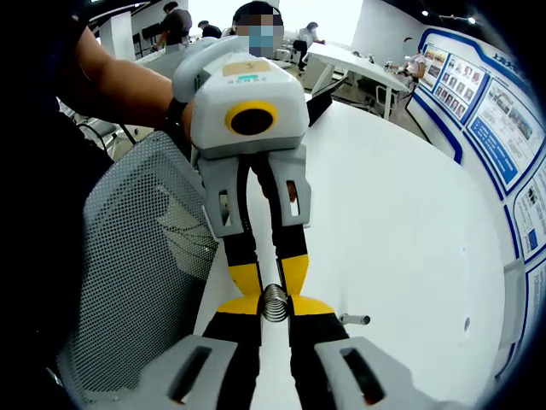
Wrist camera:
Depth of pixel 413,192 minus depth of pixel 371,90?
Approximately -50.7 in.

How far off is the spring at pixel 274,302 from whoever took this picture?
Approximately 4.3 in.

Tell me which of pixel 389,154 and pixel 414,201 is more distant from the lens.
Pixel 389,154.

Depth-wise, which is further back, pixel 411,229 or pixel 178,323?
Pixel 411,229.

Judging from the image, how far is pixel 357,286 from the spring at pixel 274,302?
Approximately 6.9 in.

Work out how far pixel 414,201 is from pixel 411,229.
Approximately 3.3 in.

